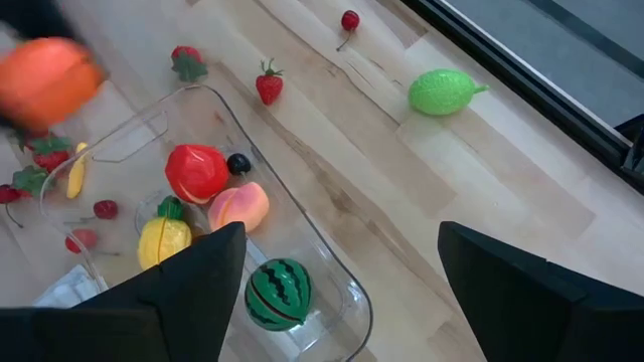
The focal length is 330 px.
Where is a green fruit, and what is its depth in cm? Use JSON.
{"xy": [444, 89], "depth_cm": 34.1}
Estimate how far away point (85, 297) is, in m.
0.32
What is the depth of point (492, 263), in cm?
8.1
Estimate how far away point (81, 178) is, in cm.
37.3
